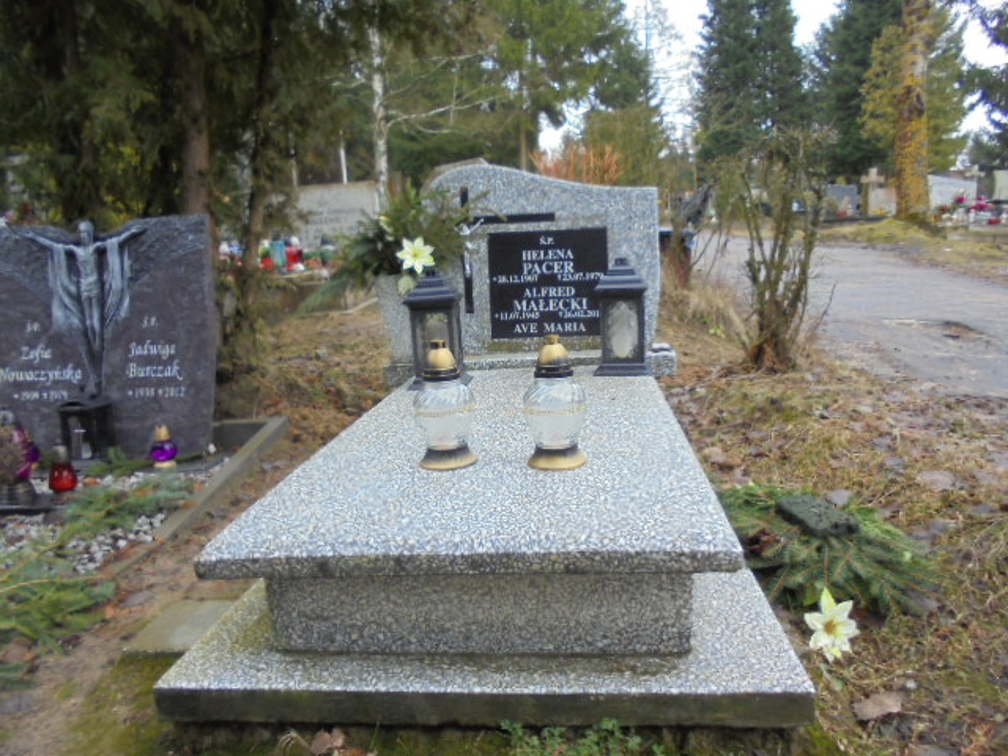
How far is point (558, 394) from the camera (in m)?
1.486
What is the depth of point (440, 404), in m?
1.538
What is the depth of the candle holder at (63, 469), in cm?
233.2
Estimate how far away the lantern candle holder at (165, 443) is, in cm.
254.5
